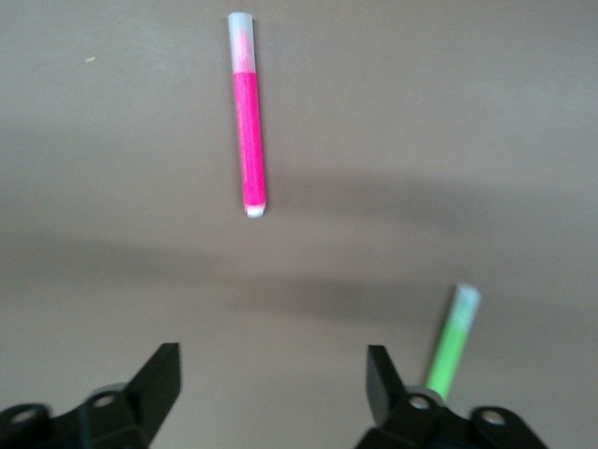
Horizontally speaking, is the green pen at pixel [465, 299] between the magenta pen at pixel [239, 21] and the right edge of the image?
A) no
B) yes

B

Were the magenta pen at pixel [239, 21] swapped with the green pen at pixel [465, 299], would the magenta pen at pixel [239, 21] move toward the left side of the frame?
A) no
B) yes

A

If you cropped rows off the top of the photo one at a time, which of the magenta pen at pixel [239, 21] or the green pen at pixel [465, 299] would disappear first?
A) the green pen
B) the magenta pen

B

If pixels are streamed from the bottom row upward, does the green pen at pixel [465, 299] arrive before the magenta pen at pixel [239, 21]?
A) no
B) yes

B

